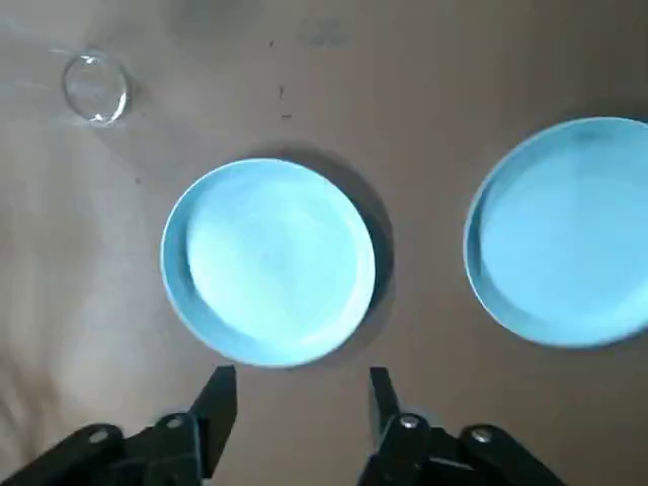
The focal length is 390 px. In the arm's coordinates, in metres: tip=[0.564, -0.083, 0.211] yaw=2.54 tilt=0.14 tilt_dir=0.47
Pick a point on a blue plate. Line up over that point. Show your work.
Blue plate: pixel (268, 265)
Spot straight below the gripper: (331, 251)
Error right in the image: about -0.058 m
Error up in the image: about -0.014 m
Image right, in the arm's axes = (cos(yaw), sin(yaw)) = (cos(2.54), sin(2.54)) = (-0.824, 0.566)
Image up, in the arm's axes = (-sin(yaw), cos(yaw)) = (-0.566, -0.824)
Move = error right * image right + error up * image up = -0.058 * (-0.824, 0.566) + (-0.014) * (-0.566, -0.824) = (0.056, -0.021) m
Target = tip + move = (0.564, -0.083) + (0.056, -0.021) = (0.620, -0.104) m
Distance to move = sqrt(0.056^2 + (-0.021)^2) = 0.060 m
Lined up before moving (within 0.02 m)? 0.060 >= 0.02, so no
